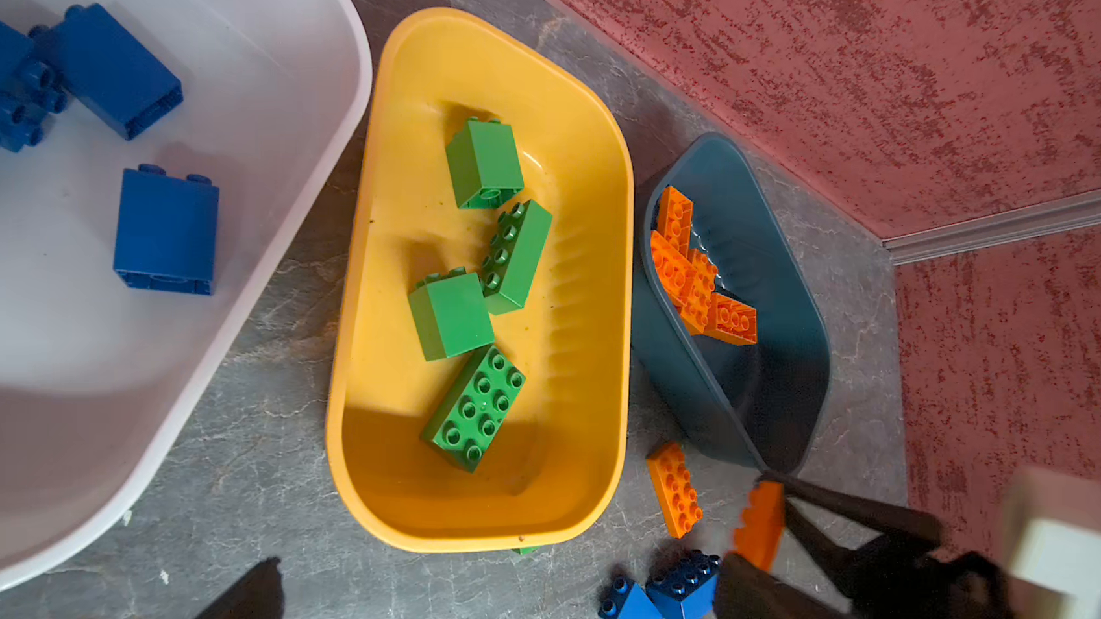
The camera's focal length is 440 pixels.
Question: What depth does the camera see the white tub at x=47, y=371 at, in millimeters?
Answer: 175 mm.

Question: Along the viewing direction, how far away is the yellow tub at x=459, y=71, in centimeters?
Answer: 25.0 cm.

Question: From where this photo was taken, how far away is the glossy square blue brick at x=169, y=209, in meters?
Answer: 0.175 m.

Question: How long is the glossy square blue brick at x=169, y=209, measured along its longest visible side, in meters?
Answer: 0.046 m.

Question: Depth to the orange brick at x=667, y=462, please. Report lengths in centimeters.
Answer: 34.6 cm.

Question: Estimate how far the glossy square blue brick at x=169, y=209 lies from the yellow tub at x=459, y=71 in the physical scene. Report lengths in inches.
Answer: 6.4 in.

